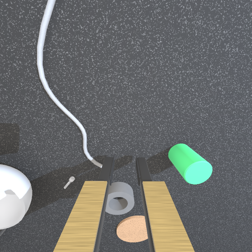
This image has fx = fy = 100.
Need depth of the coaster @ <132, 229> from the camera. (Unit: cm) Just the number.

21.8

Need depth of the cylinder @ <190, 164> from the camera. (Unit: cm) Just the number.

12.2

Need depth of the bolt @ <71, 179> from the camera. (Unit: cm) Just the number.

16.3

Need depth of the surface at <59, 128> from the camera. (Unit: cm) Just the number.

14.3

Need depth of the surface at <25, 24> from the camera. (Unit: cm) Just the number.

10.5

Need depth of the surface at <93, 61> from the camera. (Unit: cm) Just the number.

12.0

